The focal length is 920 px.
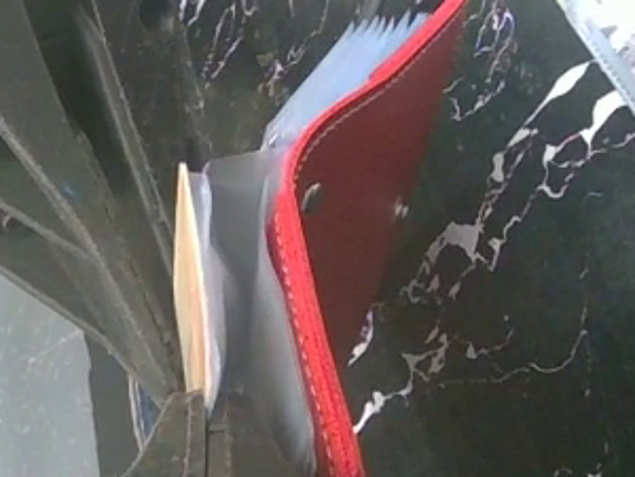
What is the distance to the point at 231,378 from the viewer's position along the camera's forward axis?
14.5 centimetres

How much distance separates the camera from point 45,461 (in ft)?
1.713

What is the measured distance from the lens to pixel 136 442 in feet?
1.306

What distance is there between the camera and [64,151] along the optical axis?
18.4 cm

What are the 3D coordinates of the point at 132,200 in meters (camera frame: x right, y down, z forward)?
(-0.041, -0.008, 0.198)

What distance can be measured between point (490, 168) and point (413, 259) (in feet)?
0.119

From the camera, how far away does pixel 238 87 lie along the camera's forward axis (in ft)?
1.233

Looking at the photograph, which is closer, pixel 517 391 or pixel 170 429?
pixel 170 429

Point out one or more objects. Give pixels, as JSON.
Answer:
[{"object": "card holder", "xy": [352, 200]}]

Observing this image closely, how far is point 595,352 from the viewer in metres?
0.212

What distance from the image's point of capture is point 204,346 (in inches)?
5.87

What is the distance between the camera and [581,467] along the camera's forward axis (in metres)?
0.210

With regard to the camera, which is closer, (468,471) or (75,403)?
(468,471)

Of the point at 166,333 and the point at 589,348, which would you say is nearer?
the point at 166,333

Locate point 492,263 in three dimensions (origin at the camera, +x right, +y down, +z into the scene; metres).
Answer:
(0.044, 0.007, 0.243)

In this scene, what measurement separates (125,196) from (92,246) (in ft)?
0.060

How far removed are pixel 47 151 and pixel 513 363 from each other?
4.86 inches

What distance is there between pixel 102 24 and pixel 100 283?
54 mm
